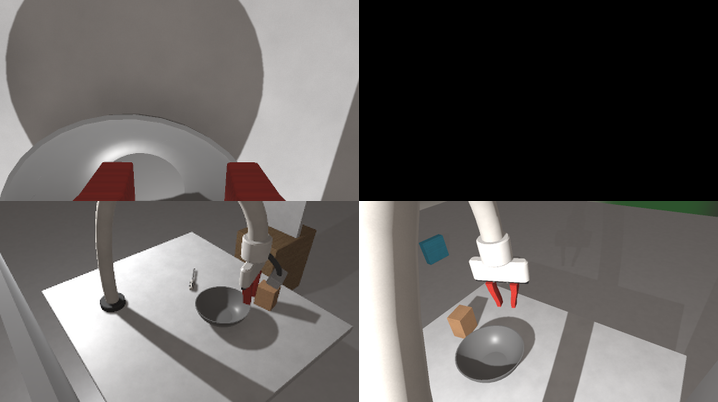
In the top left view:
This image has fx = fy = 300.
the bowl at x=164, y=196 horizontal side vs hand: left
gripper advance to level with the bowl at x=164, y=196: 133 millimeters
